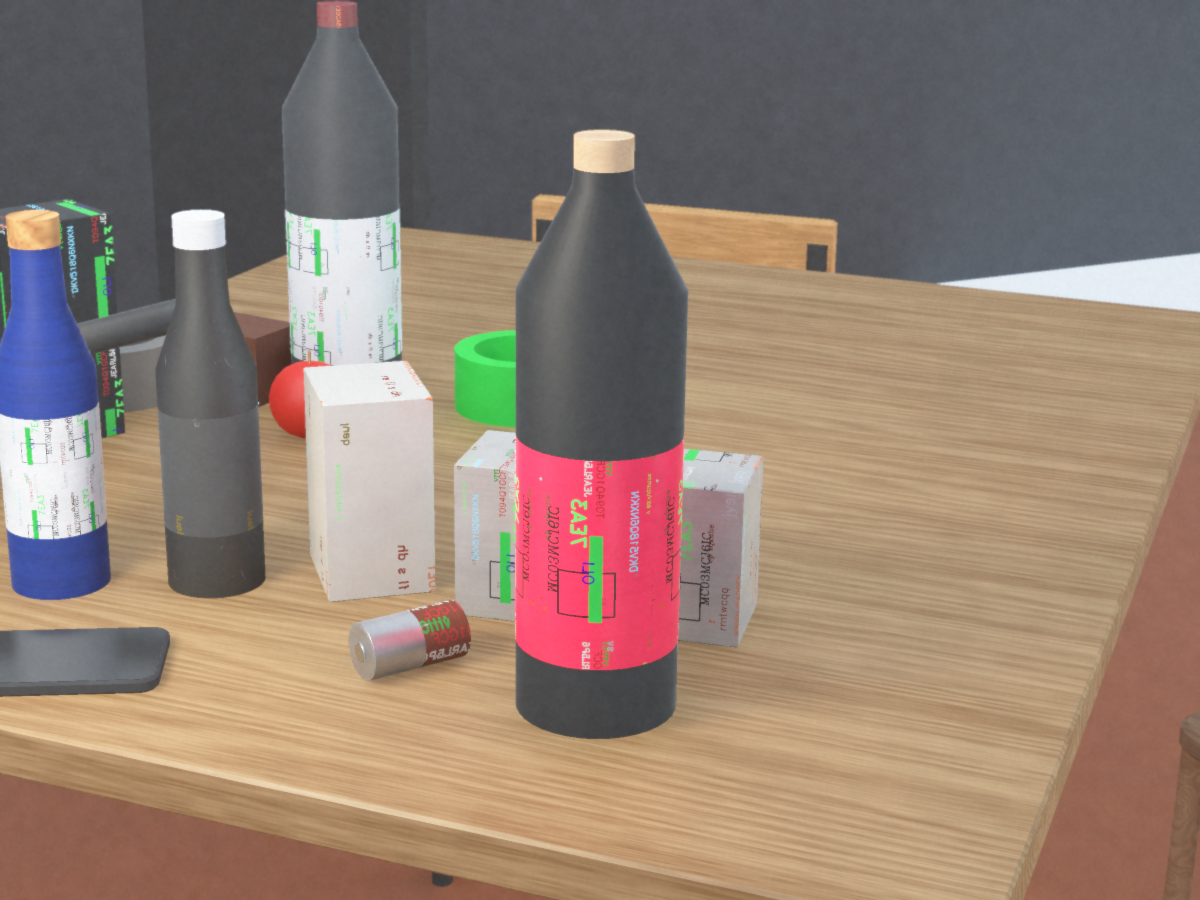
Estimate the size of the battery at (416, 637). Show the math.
Physical span: about 6.8 cm
Endpoints: (350, 654), (468, 625)
Span in the image = sqrt((468 - 350)^2 + (654 - 625)^2) = 122 px
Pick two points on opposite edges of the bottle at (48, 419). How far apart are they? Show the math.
Physical span: about 23.6 cm
Endpoints: (33, 210), (61, 599)
Span in the image = sqrt((61 - 33)^2 + (599 - 210)^2) = 390 px
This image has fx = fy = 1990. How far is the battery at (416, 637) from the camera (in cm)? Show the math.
Depth = focal length * physical span / span in the image = 1990 * 6.8 / 122 = 110.9 cm
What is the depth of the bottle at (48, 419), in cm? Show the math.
Depth = focal length * physical span / span in the image = 1990 * 23.6 / 390 = 120.4 cm
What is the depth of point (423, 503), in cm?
121.0
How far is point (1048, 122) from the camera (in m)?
5.761
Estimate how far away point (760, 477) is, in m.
1.184
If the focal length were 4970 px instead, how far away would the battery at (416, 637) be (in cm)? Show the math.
Depth = focal length * physical span / span in the image = 4970 * 6.8 / 122 = 277.0 cm
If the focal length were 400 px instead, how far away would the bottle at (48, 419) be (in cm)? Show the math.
Depth = focal length * physical span / span in the image = 400 * 23.6 / 390 = 24.2 cm
